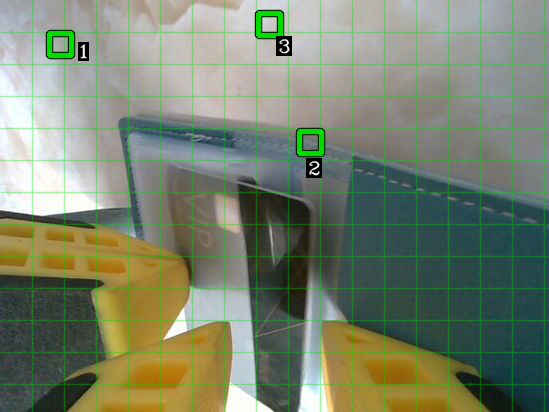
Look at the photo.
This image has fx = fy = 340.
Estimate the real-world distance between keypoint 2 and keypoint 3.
3.2cm

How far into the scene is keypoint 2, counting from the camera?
8.9cm

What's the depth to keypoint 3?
8.6cm

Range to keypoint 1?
14.5cm

